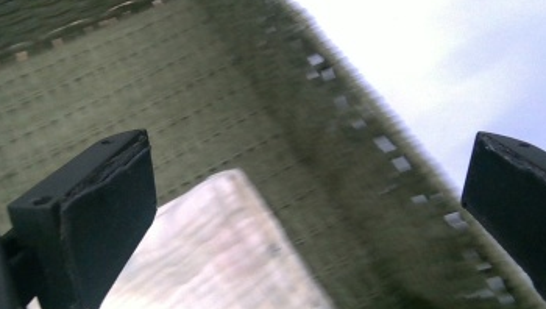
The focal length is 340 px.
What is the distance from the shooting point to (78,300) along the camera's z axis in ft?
0.220

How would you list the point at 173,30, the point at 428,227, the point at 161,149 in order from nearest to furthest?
1. the point at 428,227
2. the point at 161,149
3. the point at 173,30

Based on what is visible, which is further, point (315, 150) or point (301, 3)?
point (301, 3)

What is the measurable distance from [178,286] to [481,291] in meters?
0.152

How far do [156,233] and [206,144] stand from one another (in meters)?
0.081

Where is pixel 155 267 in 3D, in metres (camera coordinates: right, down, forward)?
(-0.067, 0.065, 0.196)

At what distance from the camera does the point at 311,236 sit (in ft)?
0.739

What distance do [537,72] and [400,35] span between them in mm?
119

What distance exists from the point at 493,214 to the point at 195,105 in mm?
228

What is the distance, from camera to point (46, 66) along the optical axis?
0.290m

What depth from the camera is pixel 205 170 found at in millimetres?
248

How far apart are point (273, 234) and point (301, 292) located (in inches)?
1.45

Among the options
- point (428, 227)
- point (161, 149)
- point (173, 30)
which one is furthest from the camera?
point (173, 30)

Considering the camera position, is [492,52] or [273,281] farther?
[492,52]

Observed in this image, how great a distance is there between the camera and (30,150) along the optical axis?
0.259 meters

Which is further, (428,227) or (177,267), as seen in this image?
(177,267)

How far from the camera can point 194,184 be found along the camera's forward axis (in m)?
0.243

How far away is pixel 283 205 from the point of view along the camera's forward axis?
0.235 m

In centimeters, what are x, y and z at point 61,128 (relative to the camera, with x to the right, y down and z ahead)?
(-16.2, -2.0, 26.6)

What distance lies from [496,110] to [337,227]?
0.540ft

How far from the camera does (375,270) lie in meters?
0.214

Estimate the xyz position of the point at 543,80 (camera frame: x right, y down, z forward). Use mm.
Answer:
(227, -62, 272)

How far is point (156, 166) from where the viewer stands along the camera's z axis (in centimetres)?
25.0
